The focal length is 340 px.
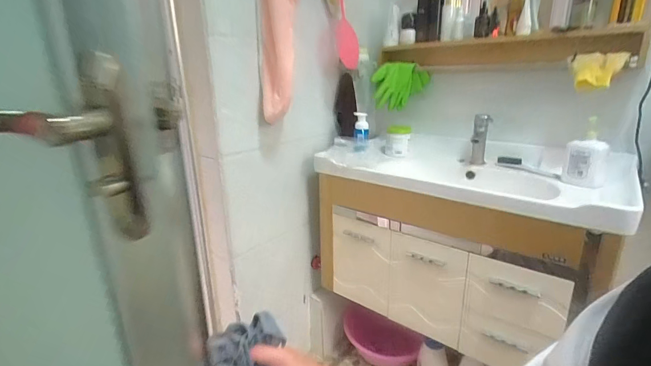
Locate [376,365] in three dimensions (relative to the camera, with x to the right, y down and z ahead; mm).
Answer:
(186, 668, 1260)

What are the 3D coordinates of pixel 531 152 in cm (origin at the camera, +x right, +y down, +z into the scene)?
(62.9, -9.3, 105.1)

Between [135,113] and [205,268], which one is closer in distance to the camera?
[135,113]

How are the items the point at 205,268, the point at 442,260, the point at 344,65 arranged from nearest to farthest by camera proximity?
the point at 442,260
the point at 205,268
the point at 344,65

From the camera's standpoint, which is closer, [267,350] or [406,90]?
[267,350]

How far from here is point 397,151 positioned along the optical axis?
125.5cm

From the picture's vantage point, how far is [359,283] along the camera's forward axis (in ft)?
3.648

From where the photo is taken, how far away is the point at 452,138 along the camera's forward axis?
4.046 feet

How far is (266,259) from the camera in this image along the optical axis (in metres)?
1.186

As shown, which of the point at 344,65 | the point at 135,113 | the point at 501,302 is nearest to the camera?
the point at 135,113

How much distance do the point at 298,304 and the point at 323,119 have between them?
0.687m

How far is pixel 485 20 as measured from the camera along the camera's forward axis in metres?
1.069

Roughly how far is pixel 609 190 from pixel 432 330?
581 millimetres

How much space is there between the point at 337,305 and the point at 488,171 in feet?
2.408

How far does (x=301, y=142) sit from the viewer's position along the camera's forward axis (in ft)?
3.737

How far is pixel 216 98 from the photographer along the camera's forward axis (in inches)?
36.03

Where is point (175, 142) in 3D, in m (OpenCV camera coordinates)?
(-0.129, -0.034, 0.295)

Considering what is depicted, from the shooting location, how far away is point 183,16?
850 millimetres

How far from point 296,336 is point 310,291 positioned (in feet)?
0.577

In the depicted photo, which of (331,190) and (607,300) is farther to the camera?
(331,190)

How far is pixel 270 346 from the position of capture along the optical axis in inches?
17.46

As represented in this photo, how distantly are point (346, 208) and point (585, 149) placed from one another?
655mm

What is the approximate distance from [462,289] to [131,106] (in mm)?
855
